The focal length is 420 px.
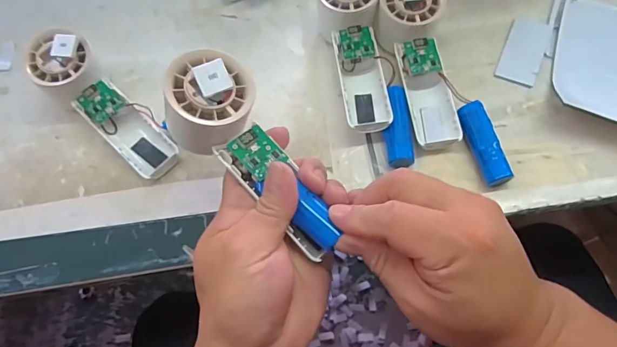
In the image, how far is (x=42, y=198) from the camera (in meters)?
0.37

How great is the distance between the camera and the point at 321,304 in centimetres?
27.2

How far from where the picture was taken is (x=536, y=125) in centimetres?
37.8

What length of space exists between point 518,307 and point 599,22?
1.098 feet

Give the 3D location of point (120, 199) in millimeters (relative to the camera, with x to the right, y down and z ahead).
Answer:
(-161, 22, 363)

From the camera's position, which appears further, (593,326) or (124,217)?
(124,217)

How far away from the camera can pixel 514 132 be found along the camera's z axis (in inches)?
14.85

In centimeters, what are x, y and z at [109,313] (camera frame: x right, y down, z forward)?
(-47.6, 33.6, 101.5)

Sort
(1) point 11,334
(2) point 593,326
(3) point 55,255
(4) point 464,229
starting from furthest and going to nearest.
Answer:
(1) point 11,334
(3) point 55,255
(2) point 593,326
(4) point 464,229

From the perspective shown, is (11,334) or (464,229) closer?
(464,229)

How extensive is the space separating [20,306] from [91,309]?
162mm

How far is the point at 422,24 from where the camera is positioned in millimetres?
364

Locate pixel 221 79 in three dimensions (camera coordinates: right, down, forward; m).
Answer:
(-0.055, -0.060, 0.270)

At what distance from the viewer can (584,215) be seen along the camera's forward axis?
0.82m

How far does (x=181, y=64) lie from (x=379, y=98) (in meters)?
0.17

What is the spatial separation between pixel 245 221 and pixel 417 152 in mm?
183

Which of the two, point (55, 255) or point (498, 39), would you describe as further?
point (498, 39)

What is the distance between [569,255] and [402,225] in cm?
45.2

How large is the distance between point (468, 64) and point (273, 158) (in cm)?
23.7

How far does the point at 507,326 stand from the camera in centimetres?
21.7

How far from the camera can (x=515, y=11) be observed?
0.43 meters

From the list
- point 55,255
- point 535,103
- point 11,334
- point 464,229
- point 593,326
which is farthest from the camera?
point 11,334

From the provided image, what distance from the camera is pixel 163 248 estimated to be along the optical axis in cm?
34.6
